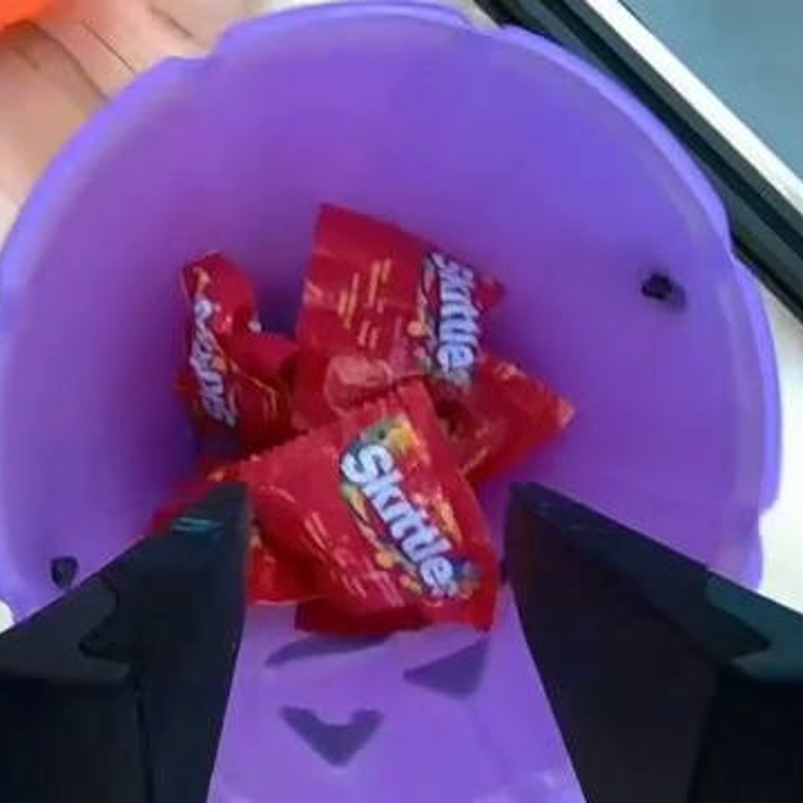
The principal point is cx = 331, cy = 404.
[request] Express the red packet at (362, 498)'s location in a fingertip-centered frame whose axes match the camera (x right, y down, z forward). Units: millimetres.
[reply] 0, 12, 111
